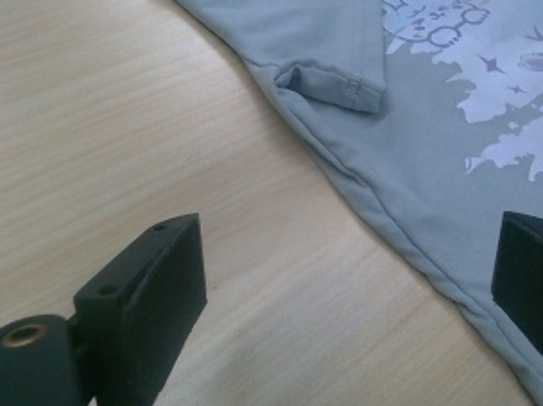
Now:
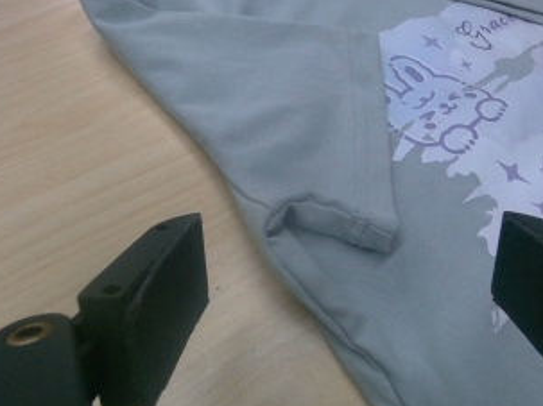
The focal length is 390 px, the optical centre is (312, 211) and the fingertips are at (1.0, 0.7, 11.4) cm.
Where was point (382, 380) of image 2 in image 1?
[368, 192]
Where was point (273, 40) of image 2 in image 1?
out of view
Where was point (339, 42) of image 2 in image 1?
out of view
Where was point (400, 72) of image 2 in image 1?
out of view
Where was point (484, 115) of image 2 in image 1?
[468, 19]
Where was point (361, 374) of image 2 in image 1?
[351, 192]
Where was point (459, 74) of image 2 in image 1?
out of view
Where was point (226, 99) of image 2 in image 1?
[246, 5]
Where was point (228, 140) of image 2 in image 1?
[245, 30]
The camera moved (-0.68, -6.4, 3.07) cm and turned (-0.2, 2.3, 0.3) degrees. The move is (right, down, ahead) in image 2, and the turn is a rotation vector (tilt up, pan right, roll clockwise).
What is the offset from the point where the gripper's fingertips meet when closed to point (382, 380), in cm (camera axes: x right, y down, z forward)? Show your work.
In image 1: (368, 192)
Lens distortion: small
With the camera's turn undone = (368, 192) rotated by (0.2, -2.3, -0.3) degrees = (352, 190)
Parallax in y = 190 - 380 = -190 px
Pixels from centre = 190 - 211 = -21 px
Depth = (focal length · move down - pixels from centre · move ahead) / parallax = (390 · (-6.4) - (-21) · 3.07) / (-190) = (-2496 - (-64.47)) / (-190) = -2431.53 / (-190) = 12.8 cm
Right of the camera = (x - centre x) · depth / focal length = (382 - 312) · 12.8 / 390 = 2.3 cm
Down from the camera = (y - centre y) · depth / focal length = (380 - 211) · 12.8 / 390 = 5.5 cm
Offset = (right, down, depth) - fingertips = (2.3, 5.5, 12.8) - (1.0, 0.7, 11.4) = (1.3, 4.8, 1.4) cm
If I closed now, would that point be between the fingertips? no
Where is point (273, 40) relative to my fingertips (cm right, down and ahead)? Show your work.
In image 1: out of view, so can't triangulate
Depth by eye ≈ 21.8 cm
Right of the camera = (x - centre x) · depth / focal length = (273 - 312) · 21.8 / 390 = -2.2 cm
Down from the camera = (y - centre y) · depth / focal length = (40 - 211) · 21.8 / 390 = -9.6 cm
Offset = (right, down, depth) - fingertips = (-2.2, -9.6, 21.8) - (1.0, 0.7, 11.4) = (-3.2, -10.3, 10.4) cm
If I closed now, would that point be between the fingertips? no
